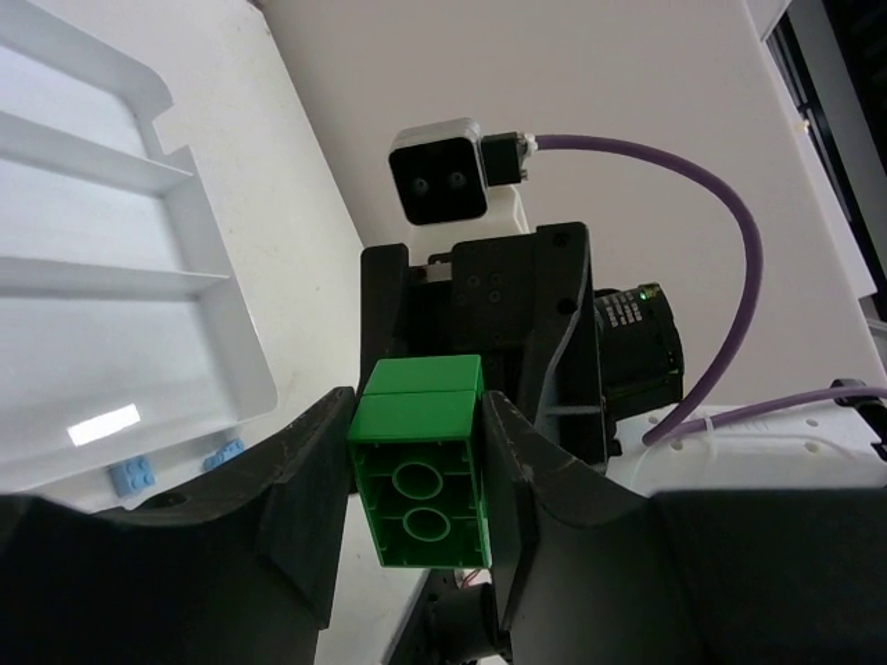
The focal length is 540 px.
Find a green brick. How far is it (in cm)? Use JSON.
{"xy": [438, 373], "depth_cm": 15.4}
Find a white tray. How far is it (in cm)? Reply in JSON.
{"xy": [130, 352], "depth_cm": 31.9}
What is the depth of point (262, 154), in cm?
56.9
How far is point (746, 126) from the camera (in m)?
0.642
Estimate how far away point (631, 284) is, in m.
0.704
